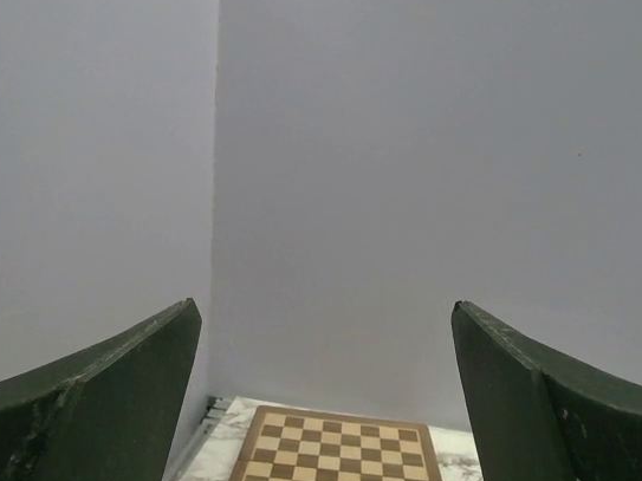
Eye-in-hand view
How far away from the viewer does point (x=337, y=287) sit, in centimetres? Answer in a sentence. Point (x=337, y=287) appears at a camera distance of 78.7 centimetres.
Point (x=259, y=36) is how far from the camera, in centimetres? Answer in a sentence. Seen from the camera, point (x=259, y=36) lies at a depth of 73.1 centimetres.
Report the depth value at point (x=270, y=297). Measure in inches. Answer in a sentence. The distance between the lens and point (x=270, y=297) is 31.9 inches.
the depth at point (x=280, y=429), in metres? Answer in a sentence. Looking through the camera, point (x=280, y=429) is about 0.717 metres away.
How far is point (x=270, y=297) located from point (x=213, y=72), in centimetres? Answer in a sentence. A straight line from point (x=270, y=297) to point (x=213, y=72) would be 37.5 centimetres long.
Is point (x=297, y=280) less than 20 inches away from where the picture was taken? nope
